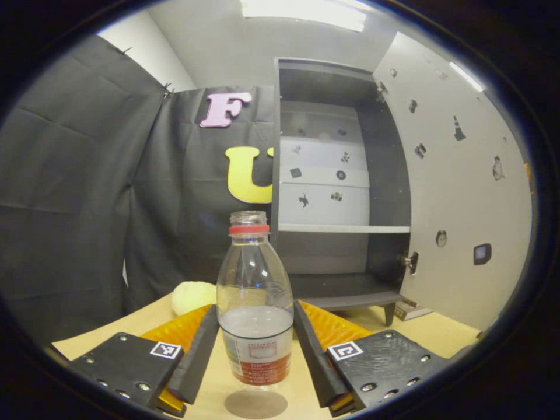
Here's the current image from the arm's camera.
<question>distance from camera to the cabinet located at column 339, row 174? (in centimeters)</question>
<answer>The cabinet located at column 339, row 174 sits about 72.0 centimetres away.</answer>
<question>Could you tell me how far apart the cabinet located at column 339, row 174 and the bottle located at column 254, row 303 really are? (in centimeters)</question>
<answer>Just about 70.5 centimetres.</answer>
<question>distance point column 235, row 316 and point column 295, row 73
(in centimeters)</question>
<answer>Best guess: 76.7 centimetres.</answer>
